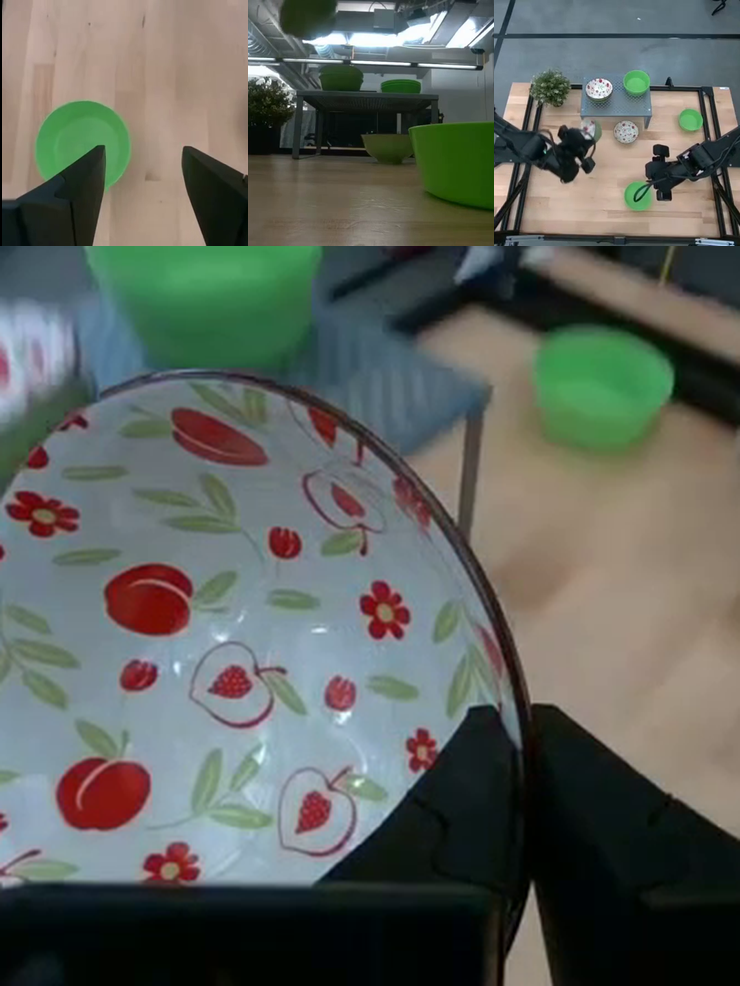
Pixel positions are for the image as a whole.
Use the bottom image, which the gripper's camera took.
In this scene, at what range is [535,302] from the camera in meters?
0.73

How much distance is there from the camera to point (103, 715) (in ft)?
0.54

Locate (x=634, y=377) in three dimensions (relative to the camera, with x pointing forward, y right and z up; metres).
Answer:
(0.617, 0.235, 0.212)

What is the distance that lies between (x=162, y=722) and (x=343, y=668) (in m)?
0.04

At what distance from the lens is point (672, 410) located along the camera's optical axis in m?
0.64

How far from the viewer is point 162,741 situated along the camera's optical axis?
0.538ft

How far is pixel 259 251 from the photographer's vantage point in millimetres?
433

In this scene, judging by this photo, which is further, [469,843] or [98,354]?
[98,354]

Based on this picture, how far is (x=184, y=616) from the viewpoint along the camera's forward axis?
0.536ft

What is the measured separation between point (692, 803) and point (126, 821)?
346 millimetres

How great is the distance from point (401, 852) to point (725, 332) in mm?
809

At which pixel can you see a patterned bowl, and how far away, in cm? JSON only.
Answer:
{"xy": [209, 640], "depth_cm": 16.4}

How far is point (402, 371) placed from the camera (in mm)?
401

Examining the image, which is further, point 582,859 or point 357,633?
point 357,633

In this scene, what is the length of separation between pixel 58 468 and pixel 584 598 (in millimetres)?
412

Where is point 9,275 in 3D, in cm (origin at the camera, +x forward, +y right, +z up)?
(236.6, -115.1, 109.2)

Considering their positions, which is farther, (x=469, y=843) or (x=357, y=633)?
(x=357, y=633)

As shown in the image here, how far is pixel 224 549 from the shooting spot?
0.15 meters
